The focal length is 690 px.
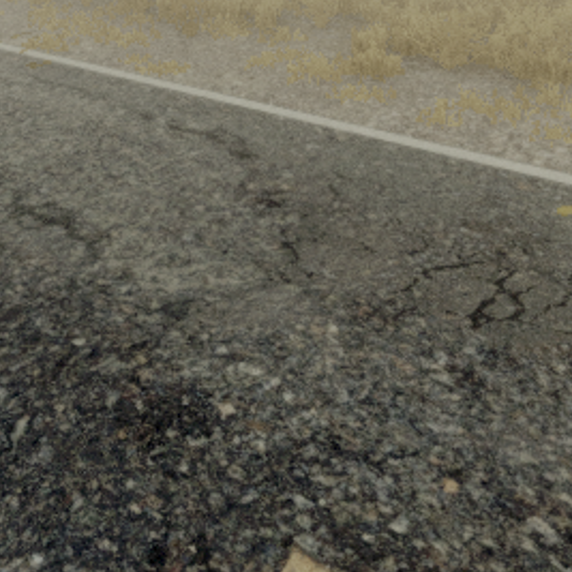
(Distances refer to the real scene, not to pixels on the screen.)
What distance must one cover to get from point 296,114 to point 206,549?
167 inches

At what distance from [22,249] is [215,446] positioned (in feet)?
7.31

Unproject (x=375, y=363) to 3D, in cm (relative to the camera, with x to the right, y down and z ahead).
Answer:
(46, 38, 382)

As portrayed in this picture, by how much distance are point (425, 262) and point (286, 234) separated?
3.10ft

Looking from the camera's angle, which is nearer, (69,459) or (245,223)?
(69,459)

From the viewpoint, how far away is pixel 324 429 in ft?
11.5

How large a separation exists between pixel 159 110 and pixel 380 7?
3.60 metres

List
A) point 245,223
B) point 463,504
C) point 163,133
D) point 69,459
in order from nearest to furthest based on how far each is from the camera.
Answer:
point 463,504 < point 69,459 < point 245,223 < point 163,133

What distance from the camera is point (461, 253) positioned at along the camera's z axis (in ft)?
14.9

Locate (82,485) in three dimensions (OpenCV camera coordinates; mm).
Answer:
(-957, 898, 3323)

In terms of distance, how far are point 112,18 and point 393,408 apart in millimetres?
7869

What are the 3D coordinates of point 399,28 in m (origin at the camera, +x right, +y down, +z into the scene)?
(1.27, -2.89, 7.41)

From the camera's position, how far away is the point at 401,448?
11.2ft

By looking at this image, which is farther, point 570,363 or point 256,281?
point 256,281

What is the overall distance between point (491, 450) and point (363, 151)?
9.73ft

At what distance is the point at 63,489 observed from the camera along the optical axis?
130 inches

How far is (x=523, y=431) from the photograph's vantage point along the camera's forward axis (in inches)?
137

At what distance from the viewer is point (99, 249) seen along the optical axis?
15.4 feet

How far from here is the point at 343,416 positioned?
140 inches

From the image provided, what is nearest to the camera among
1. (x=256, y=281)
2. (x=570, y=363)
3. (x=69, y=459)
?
(x=69, y=459)

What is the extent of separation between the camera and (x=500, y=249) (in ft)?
14.9

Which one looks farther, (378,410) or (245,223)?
(245,223)

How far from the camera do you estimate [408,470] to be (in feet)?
10.9
